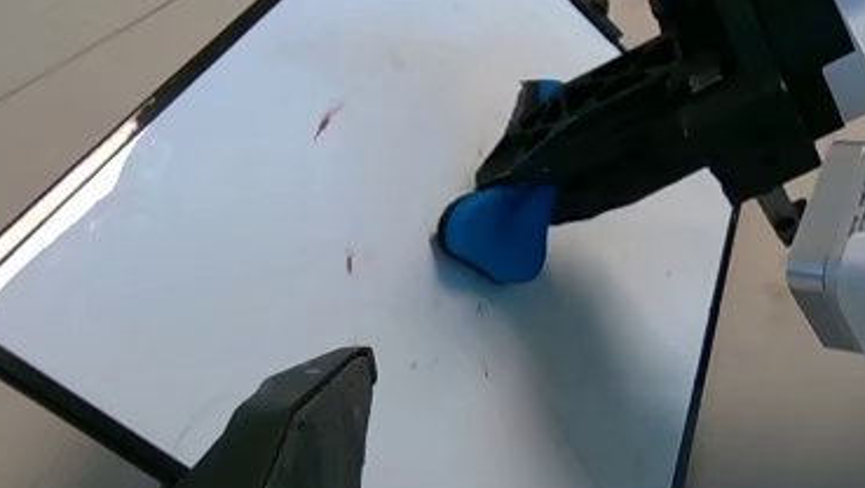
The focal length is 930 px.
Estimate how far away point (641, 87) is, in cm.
28.7
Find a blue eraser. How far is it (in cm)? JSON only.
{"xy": [493, 228], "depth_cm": 30.5}
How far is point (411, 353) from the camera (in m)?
0.274
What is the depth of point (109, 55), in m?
0.518
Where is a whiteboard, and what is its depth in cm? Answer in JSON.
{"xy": [244, 231], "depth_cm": 25.3}
